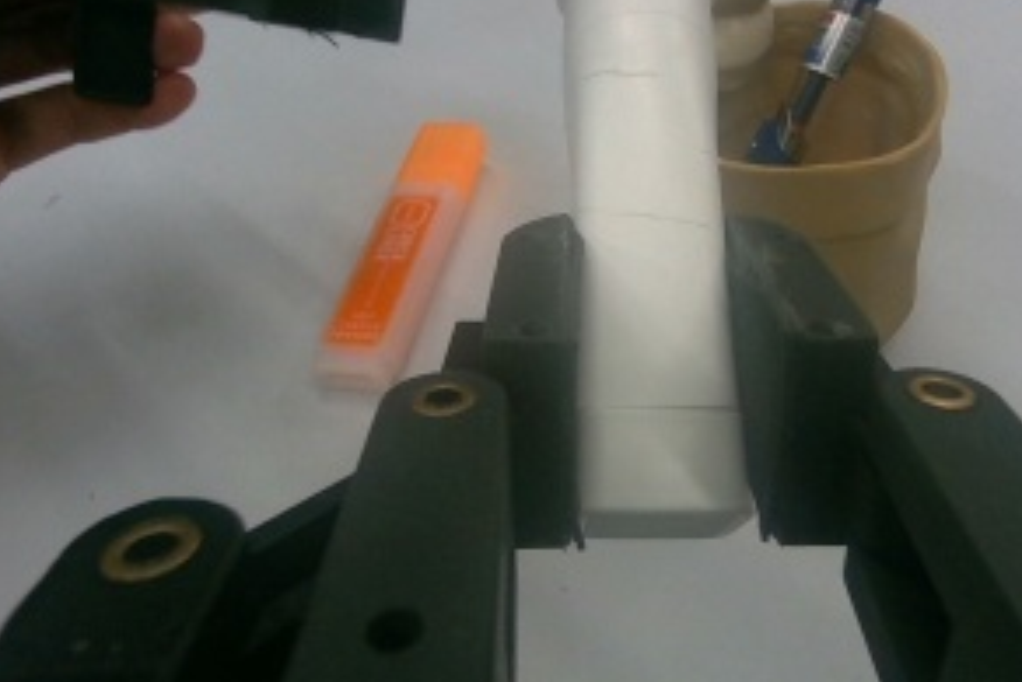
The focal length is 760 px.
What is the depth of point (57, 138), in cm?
20.0
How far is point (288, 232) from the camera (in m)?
0.286
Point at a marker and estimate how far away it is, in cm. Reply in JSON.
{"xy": [369, 330], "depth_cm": 22.5}
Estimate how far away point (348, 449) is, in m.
0.214
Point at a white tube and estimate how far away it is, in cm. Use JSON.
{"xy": [663, 487], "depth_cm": 7.6}
